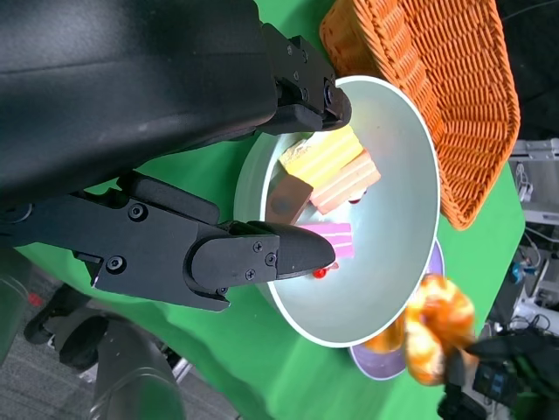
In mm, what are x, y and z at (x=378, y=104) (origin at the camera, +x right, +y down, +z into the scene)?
(75, -86, 277)

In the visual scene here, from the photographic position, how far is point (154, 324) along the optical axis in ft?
0.90

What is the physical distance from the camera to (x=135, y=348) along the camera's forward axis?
49.5cm

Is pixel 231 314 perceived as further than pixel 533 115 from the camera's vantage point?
No

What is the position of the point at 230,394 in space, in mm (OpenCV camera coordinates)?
(-53, 176, 329)

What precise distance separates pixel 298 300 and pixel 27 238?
0.748ft

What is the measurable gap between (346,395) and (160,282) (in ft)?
1.27

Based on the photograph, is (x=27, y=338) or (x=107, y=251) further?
(x=27, y=338)

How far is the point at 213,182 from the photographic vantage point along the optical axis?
280 mm

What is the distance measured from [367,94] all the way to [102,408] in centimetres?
44.5

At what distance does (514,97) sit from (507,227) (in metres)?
0.33

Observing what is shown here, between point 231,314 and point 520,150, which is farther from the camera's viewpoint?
point 520,150

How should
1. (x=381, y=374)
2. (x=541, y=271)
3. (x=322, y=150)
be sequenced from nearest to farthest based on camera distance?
(x=322, y=150) < (x=381, y=374) < (x=541, y=271)

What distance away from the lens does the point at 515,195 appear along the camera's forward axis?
667 millimetres

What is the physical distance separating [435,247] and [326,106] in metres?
0.36

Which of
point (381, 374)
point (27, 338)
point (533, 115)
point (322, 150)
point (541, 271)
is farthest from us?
point (541, 271)

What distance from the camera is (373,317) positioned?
0.29 metres

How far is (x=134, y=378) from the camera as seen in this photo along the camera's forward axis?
41.9 cm

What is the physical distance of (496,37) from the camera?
0.38 m

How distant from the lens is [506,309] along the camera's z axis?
4.443 ft

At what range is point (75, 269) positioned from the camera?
228 mm

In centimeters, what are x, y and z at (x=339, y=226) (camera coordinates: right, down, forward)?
(5.0, 1.4, 32.0)

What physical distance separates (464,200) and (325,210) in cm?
18.7
